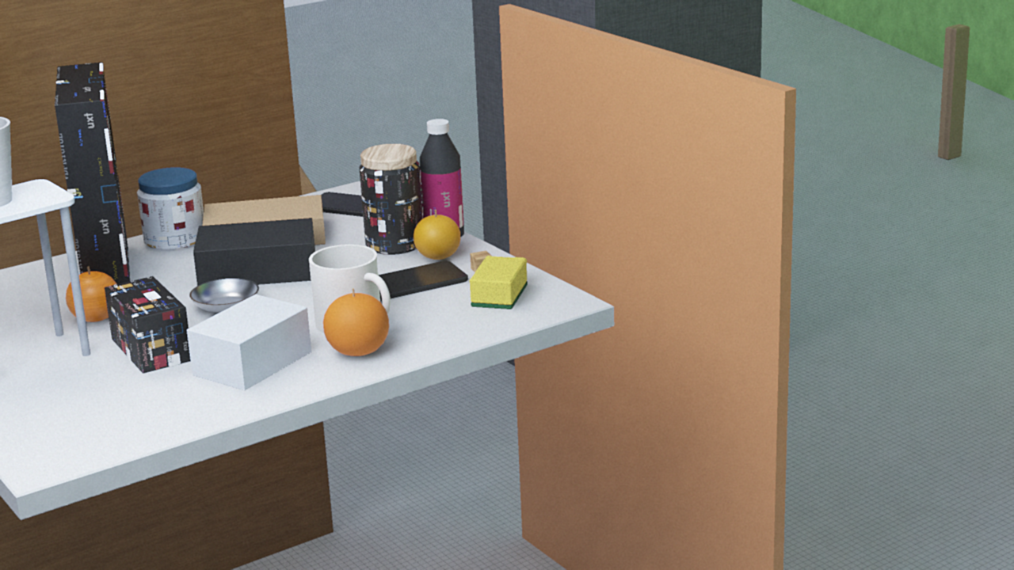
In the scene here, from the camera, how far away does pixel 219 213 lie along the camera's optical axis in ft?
7.812

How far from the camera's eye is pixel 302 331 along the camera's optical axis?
6.561ft

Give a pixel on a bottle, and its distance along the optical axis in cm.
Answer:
[441,175], 231.7 cm

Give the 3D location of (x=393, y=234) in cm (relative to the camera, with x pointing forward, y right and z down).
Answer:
(229.6, -15.7, -7.0)

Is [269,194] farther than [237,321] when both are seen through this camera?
Yes

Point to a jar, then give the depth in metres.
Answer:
(170, 208), 2.333 metres

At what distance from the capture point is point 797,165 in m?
4.954

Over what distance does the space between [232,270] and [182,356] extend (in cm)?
24.1

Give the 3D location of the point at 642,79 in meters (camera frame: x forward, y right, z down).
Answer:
(2.412, 0.196, -0.299)

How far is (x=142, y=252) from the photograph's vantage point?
236.4 centimetres

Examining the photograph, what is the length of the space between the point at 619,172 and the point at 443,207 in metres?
0.323

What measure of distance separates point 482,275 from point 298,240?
27.4cm

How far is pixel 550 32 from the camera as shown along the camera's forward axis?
2.578m

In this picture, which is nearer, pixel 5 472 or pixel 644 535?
pixel 5 472

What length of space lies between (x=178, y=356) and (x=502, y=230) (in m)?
1.685

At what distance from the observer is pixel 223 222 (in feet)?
7.699

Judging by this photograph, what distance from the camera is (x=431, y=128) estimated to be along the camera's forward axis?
230.8cm

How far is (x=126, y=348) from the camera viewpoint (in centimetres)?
202.7
